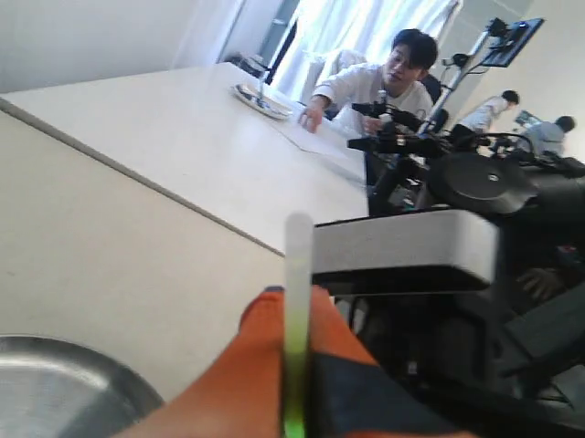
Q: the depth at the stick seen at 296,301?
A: 0.095 m
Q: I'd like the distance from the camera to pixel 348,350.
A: 0.084 m
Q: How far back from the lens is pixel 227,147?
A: 1.144 m
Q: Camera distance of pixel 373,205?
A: 1.427 m
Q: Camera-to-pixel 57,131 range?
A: 0.788 m
